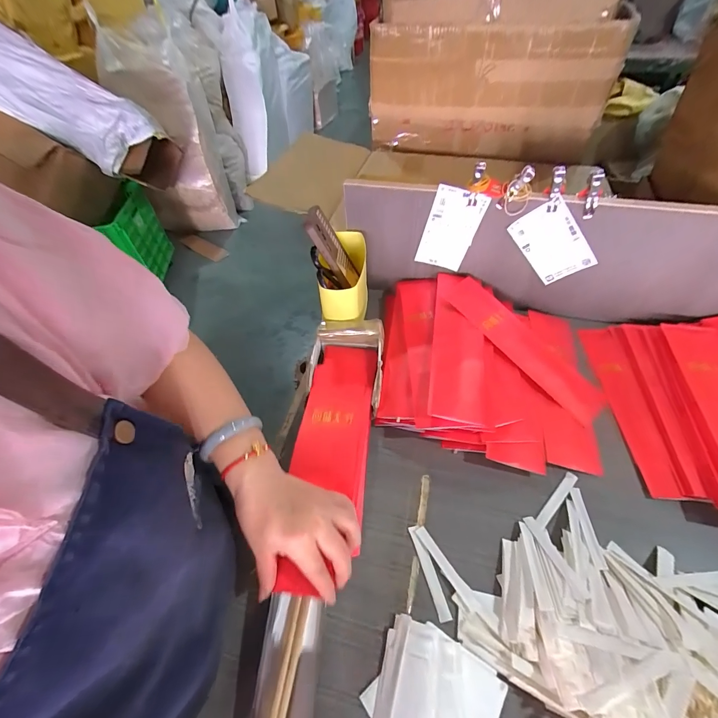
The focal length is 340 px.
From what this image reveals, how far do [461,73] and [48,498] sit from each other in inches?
37.33

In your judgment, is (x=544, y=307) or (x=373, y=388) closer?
(x=373, y=388)

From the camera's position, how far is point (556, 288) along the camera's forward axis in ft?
1.847

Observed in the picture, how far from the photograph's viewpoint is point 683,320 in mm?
546

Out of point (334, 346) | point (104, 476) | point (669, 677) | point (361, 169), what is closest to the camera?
point (104, 476)

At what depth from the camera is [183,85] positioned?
1.627 m

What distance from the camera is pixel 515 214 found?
0.486 meters

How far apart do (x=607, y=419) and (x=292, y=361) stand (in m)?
1.078

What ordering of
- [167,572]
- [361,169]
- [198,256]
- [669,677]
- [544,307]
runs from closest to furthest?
[167,572], [669,677], [544,307], [361,169], [198,256]

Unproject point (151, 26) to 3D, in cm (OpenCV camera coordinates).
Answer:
(-112.0, -178.9, 184.0)

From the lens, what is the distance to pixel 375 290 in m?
0.656

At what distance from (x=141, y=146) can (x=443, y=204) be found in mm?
1482

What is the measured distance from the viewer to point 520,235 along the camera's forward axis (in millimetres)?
509

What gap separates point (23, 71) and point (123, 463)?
175.4 centimetres

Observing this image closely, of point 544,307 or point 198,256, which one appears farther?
point 198,256

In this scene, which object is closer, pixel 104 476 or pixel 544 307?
pixel 104 476

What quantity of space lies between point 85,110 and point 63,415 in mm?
1645

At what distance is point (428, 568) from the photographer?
377 mm

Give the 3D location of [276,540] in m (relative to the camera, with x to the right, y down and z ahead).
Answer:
(-0.074, 0.161, 0.304)

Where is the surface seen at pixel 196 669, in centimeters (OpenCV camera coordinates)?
(-12.1, 23.1, 25.5)

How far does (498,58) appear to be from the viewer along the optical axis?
712 millimetres

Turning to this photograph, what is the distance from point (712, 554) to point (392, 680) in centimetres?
36.9

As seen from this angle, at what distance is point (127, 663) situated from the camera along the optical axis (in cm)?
20.0
